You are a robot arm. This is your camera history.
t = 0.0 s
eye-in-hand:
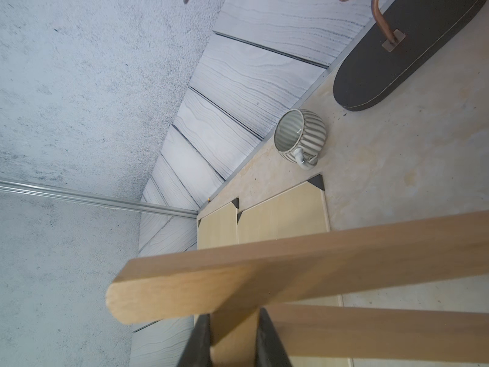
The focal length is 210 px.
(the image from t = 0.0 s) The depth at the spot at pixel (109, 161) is 64.9 centimetres.
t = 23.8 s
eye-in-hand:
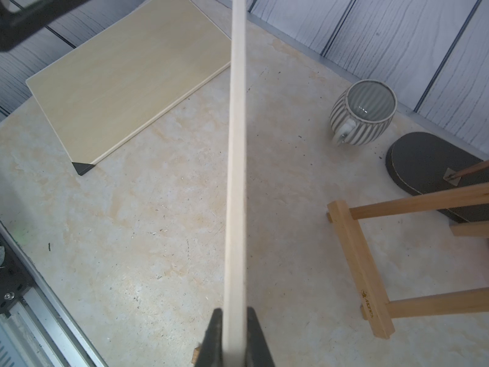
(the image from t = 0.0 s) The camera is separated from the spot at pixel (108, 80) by 46.6 centimetres.
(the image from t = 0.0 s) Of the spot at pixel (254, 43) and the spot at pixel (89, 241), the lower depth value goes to the spot at pixel (254, 43).
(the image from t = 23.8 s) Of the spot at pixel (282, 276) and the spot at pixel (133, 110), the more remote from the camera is the spot at pixel (133, 110).
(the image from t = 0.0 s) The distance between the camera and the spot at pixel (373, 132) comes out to 36.1 centimetres.
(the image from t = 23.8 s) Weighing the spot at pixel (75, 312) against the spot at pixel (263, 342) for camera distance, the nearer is the spot at pixel (263, 342).
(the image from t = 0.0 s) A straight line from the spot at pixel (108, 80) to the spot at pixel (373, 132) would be 55.6 centimetres long.
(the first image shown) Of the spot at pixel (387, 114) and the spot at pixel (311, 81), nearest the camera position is the spot at pixel (387, 114).
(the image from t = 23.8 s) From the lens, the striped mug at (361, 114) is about 38.8 centimetres away.
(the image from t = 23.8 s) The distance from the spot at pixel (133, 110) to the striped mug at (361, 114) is 46.6 centimetres.
